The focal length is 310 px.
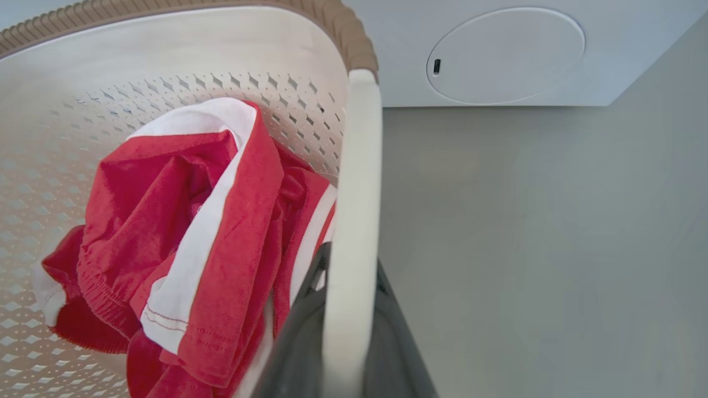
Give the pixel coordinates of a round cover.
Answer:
(505, 54)

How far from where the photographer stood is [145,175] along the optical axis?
149mm

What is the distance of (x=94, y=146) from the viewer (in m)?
0.202

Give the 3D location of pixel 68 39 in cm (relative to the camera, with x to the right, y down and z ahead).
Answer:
(-15.1, -8.5, 15.4)

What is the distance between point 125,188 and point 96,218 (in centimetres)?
2.0

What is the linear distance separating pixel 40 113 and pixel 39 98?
0.42 inches

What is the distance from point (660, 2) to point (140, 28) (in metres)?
0.287

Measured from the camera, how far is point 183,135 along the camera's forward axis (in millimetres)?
154

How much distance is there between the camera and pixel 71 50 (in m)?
0.158

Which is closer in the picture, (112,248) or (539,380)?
(112,248)

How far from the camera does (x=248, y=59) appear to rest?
158 mm

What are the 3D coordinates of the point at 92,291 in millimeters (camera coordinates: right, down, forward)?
(-122, 43, 132)

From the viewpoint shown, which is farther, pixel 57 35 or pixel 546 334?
pixel 546 334

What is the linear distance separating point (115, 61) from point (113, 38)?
0.015 m

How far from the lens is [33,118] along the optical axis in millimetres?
178

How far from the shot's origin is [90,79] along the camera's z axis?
172mm

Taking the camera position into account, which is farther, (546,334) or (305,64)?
(546,334)

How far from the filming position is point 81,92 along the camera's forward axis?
0.581 feet
